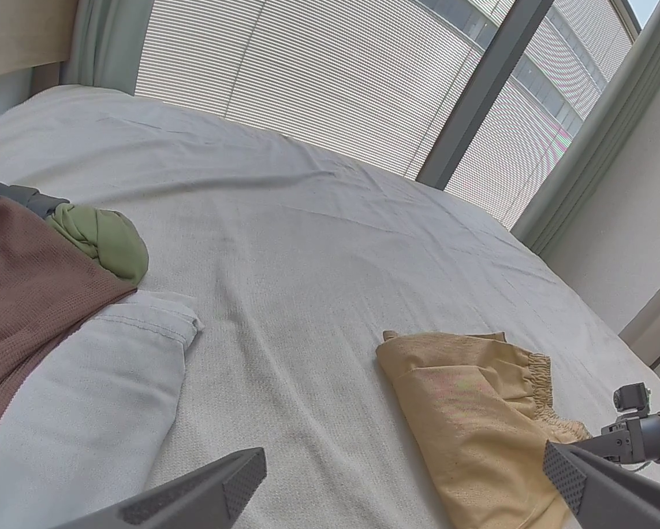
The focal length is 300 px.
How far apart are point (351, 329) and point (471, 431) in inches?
6.97

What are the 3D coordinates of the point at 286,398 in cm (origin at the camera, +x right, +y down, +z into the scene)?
(-4.1, 11.3, 24.5)

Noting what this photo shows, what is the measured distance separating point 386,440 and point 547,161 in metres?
1.878

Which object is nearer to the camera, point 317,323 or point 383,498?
point 383,498

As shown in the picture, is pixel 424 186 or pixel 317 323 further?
pixel 424 186

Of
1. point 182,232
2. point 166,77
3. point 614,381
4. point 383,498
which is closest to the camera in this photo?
point 383,498

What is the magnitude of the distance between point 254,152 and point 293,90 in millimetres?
532

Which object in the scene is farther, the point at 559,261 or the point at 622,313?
the point at 559,261

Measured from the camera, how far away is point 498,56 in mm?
1104

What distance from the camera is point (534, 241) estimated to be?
1613mm

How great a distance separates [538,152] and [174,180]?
1761 mm

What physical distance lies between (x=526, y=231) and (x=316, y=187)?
1.499 m

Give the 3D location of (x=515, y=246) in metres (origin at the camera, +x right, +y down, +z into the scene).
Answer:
(0.795, -0.096, 1.132)

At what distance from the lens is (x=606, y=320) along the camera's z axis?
1327mm

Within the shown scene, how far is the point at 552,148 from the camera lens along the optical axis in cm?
138.9

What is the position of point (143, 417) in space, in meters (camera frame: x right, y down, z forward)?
(-0.131, 0.096, 0.175)

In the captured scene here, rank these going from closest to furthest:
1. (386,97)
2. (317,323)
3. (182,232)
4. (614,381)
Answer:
(317,323) → (182,232) → (614,381) → (386,97)

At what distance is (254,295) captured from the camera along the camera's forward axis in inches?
13.24

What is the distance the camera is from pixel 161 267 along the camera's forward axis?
321 mm

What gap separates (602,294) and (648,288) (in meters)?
0.301

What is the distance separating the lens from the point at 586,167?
53.70 inches

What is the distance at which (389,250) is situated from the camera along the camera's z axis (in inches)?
21.89

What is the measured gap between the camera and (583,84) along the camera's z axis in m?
1.169
